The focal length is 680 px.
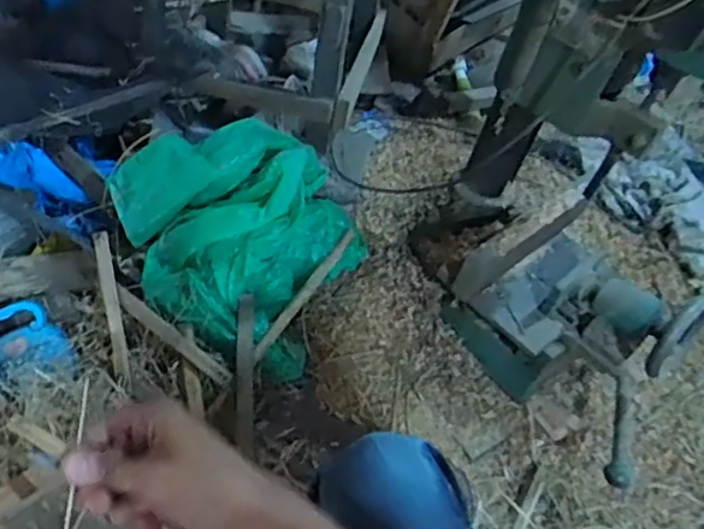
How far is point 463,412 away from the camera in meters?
1.045

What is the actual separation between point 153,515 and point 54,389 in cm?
56.4

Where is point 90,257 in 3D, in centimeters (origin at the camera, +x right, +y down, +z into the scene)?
(-38.5, -1.1, 93.6)

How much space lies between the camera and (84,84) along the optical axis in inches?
41.03

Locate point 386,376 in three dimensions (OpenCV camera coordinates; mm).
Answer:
(40, 164, 1055)

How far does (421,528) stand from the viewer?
1.542 ft

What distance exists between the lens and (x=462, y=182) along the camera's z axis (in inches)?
42.07

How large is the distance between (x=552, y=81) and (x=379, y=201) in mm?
434

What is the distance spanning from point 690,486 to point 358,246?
1.888ft

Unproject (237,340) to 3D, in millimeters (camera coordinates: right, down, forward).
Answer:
(-172, 108, 973)

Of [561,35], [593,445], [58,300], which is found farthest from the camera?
[593,445]

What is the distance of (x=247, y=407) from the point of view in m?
0.955

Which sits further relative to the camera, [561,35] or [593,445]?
[593,445]

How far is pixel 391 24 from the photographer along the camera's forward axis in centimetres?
155.7

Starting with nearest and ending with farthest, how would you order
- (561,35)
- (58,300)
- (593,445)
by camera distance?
(561,35) < (58,300) < (593,445)

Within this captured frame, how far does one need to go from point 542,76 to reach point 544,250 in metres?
0.292

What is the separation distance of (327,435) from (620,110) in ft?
1.835

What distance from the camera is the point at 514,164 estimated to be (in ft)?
3.424

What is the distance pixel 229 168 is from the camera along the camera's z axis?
960mm

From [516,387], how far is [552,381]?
0.073 m

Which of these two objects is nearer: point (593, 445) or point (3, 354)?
point (3, 354)

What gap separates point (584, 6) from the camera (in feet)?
2.578

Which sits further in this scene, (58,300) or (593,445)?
(593,445)
